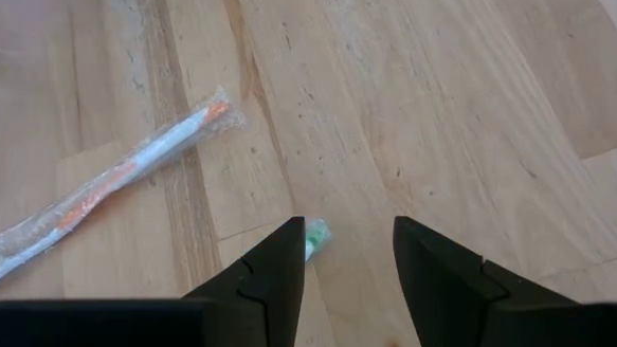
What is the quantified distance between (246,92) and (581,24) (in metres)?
0.185

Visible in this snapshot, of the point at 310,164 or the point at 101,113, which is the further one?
the point at 101,113

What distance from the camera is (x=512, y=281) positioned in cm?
6.4

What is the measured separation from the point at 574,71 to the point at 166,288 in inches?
9.44

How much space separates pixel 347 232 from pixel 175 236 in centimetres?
9.4

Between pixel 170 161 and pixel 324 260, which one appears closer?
pixel 324 260

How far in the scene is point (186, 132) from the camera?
0.203 metres

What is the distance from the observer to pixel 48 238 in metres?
0.202

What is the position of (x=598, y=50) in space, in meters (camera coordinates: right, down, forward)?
(0.148, -0.063, 0.171)

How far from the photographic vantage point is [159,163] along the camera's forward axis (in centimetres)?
20.2

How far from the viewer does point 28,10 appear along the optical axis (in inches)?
9.91

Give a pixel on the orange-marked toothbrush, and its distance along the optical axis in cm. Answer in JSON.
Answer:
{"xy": [103, 188], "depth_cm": 20.5}

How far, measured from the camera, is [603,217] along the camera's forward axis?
0.153 meters

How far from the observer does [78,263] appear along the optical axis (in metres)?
0.196

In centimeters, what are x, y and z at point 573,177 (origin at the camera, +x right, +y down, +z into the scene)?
(12.6, 0.2, 15.9)

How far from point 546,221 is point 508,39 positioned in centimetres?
9.8

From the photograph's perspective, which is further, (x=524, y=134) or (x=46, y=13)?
(x=46, y=13)

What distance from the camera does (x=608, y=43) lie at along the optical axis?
0.559 ft
